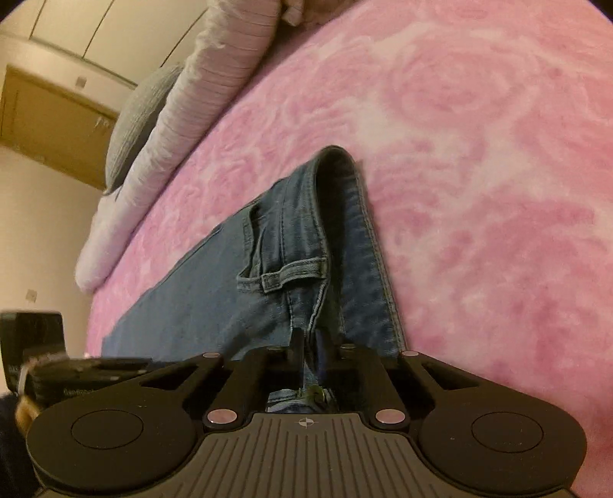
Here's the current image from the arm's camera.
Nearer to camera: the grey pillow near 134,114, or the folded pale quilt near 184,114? Should be the folded pale quilt.
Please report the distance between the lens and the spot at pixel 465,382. It's about 6.6cm away.
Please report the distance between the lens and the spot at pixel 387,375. The depth is 7.4cm.
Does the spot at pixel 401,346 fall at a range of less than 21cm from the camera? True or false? true
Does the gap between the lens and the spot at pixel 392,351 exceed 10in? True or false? false
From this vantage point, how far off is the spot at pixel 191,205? Approximately 42.5cm.
